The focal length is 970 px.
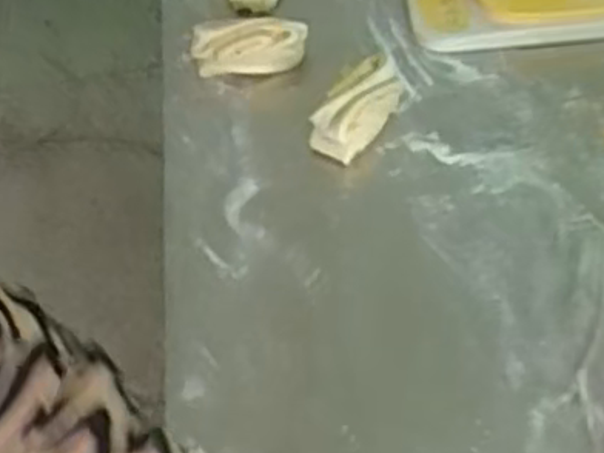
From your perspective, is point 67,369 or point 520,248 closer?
point 67,369

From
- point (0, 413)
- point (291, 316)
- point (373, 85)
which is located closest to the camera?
point (0, 413)

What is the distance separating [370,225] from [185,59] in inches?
9.96

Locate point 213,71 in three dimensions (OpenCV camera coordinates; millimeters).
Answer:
(-76, -133, 825)

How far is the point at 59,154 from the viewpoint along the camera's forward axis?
1807mm

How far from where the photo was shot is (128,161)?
176.3 centimetres

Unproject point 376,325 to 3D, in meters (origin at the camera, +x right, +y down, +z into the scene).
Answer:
(0.051, 0.067, 0.659)

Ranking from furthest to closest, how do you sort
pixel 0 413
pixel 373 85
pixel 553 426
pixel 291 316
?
pixel 373 85
pixel 291 316
pixel 553 426
pixel 0 413

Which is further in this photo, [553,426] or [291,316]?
[291,316]

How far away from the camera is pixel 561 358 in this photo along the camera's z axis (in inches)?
24.78

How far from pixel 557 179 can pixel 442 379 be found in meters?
0.200

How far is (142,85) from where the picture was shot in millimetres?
1814

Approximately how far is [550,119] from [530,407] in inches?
10.23

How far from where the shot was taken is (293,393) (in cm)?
63.4

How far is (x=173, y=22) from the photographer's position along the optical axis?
89.0 centimetres

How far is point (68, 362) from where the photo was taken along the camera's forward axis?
0.325m

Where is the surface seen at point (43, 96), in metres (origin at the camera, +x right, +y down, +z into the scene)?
(-0.517, -0.261, 1.935)

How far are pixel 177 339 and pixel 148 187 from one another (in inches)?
42.69

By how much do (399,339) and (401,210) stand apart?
11.3 cm

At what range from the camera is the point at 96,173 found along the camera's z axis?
1.772 m

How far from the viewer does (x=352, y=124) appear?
0.729 metres

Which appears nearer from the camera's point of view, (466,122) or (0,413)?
(0,413)

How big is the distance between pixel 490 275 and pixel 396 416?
0.414ft
